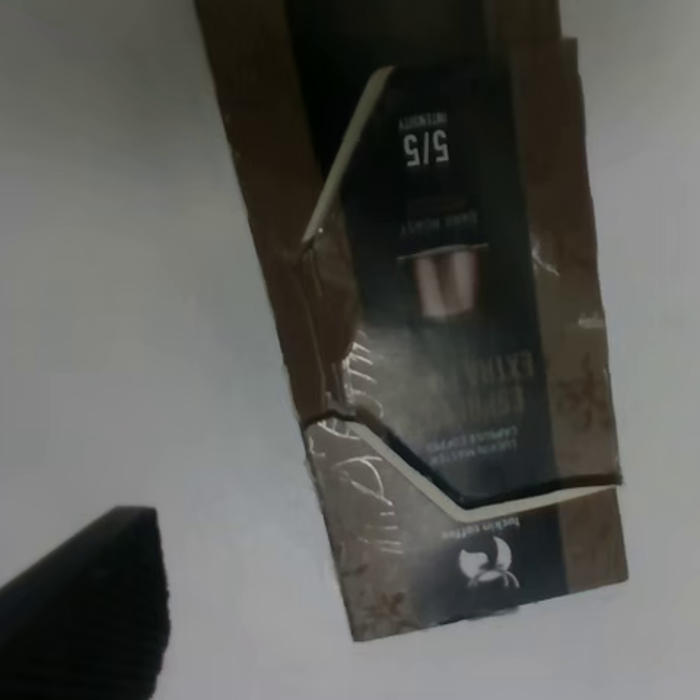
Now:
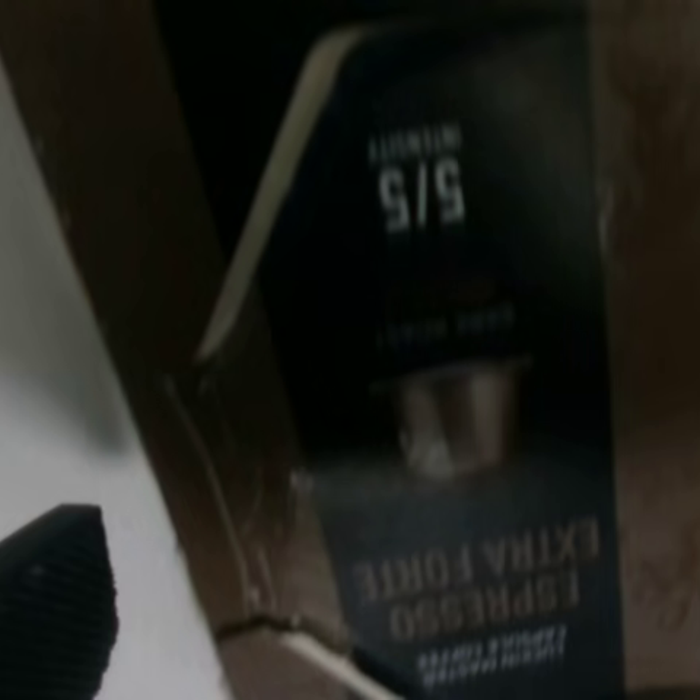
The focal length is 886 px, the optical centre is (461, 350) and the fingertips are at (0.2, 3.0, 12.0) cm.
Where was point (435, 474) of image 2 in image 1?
[435, 314]
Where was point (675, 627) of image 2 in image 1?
[584, 430]
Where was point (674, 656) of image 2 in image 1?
[585, 452]
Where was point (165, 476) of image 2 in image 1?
[281, 317]
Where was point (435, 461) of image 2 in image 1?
[434, 306]
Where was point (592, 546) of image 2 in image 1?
[529, 369]
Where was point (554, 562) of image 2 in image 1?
[507, 379]
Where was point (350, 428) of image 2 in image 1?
[387, 284]
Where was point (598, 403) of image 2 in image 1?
[526, 275]
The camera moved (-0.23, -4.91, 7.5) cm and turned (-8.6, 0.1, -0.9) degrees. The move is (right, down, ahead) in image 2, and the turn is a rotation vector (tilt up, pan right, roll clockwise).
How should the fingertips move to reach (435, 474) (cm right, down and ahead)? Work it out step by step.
Same point in image 1: (435, 314)
Lens distortion: small
Without the rotation = (435, 314) rotated by (8.6, -0.1, 0.9) degrees = (435, 179)
Disparity in y = 179 − 474 = -295 px
Pixels from centre = 179 − 350 = -171 px
Depth = (focal length × move down − pixels from centre × move ahead) ÷ disparity = (886 × (-4.91) − (-171) × 7.5) ÷ (-295) = (-4350.26 − (-1282.5)) ÷ (-295) = -3067.76 ÷ (-295) = 10.4 cm
Right of the camera = (x − centre x) × depth ÷ focal length = (435 − 461) × 10.4 ÷ 886 = -0.3 cm
Down from the camera = (y − centre y) × depth ÷ focal length = (474 − 350) × 10.4 ÷ 886 = 1.5 cm
From the fingertips = (right, down, depth) − fingertips = (-0.3, 1.5, 10.4) − (0.2, 3.0, 12.0) = (-0.5, -1.5, -1.6) cm
Between the fingers? no
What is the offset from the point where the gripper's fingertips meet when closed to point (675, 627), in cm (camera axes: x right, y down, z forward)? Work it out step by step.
Same point in image 1: (584, 430)
Lens distortion: small
Without the rotation = (584, 430) rotated by (8.6, -0.1, 0.9) degrees = (582, 299)
Disparity in y = 299 − 627 = -328 px
Pixels from centre = 299 − 350 = -51 px
Depth = (focal length × move down − pixels from centre × move ahead) ÷ disparity = (886 × (-4.91) − (-51) × 7.5) ÷ (-328) = (-4350.26 − (-382.5)) ÷ (-328) = -3967.76 ÷ (-328) = 12.1 cm
Right of the camera = (x − centre x) × depth ÷ focal length = (675 − 461) × 12.1 ÷ 886 = 2.9 cm
Down from the camera = (y − centre y) × depth ÷ focal length = (627 − 350) × 12.1 ÷ 886 = 3.8 cm
From the fingertips = (right, down, depth) − fingertips = (2.9, 3.8, 12.1) − (0.2, 3.0, 12.0) = (2.7, 0.8, 0.1) cm
Between the fingers? maybe
